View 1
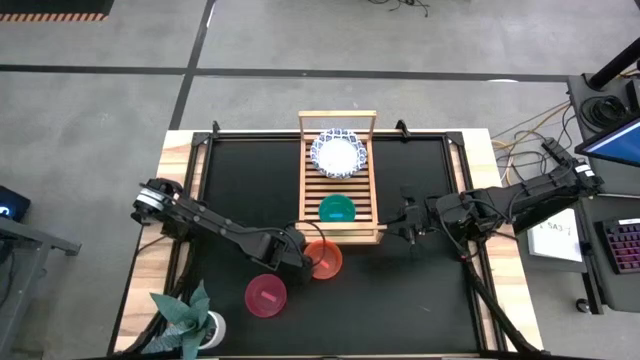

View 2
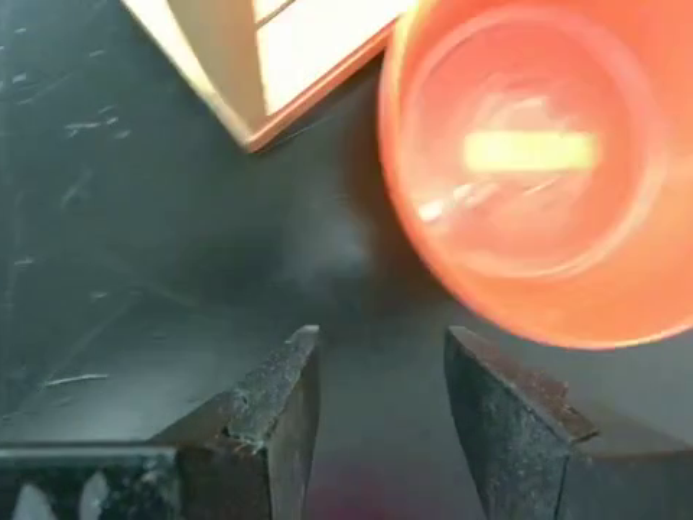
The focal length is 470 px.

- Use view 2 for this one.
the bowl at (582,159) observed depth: 154 millimeters.
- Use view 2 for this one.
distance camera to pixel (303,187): 161 millimeters.
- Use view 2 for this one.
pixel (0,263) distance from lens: 150 millimeters.
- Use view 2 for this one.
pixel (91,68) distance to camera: 148 millimeters.
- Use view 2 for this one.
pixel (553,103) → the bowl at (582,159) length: 21 millimeters.
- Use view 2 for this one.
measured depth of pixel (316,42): 147 millimeters.
